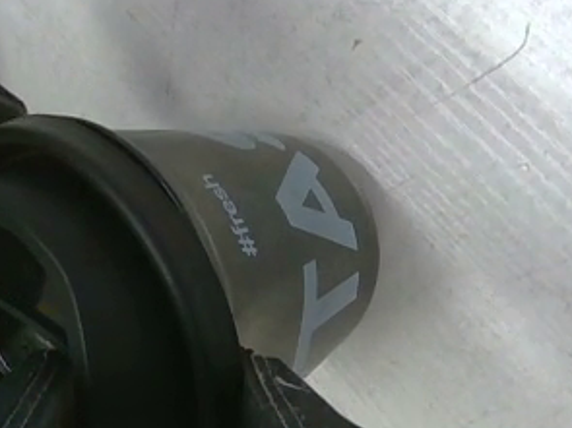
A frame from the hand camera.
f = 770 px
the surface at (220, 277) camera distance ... 0.137 m
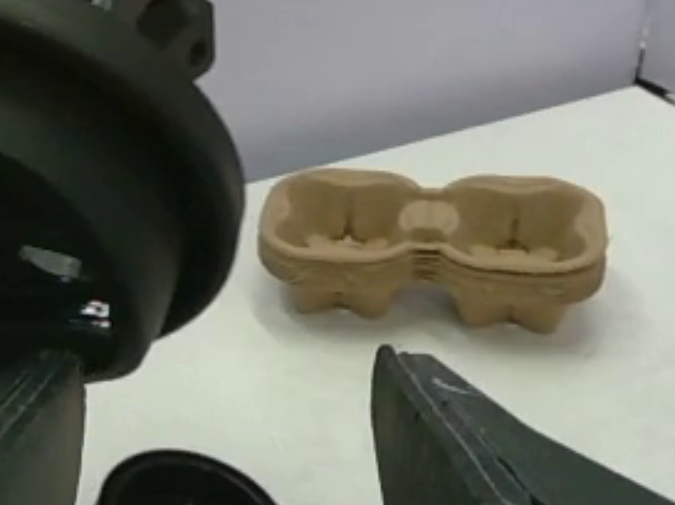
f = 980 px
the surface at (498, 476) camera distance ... 0.099 m
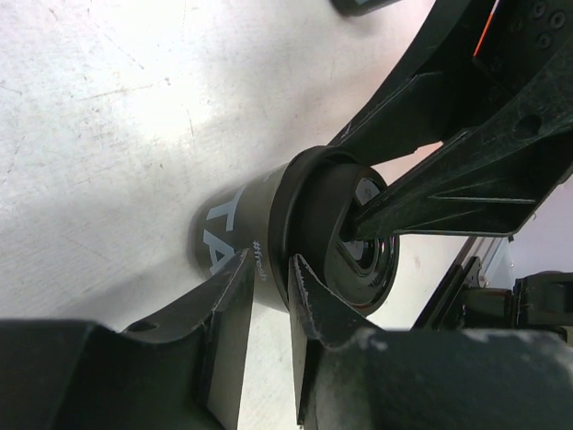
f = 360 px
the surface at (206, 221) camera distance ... 0.211 m
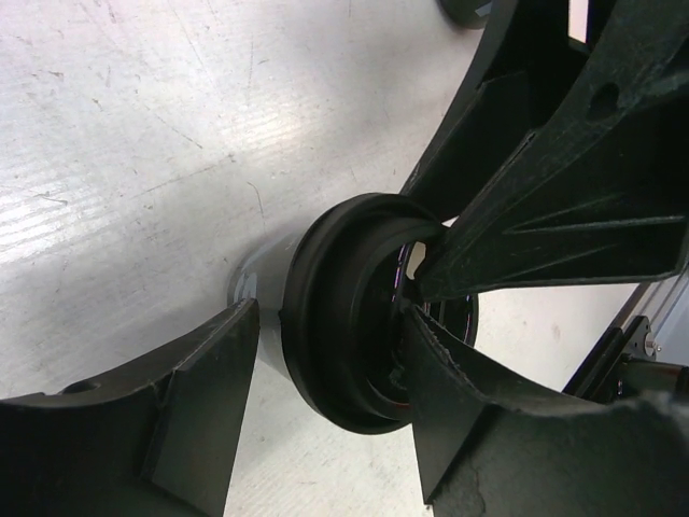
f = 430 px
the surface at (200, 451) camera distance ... 0.092 m
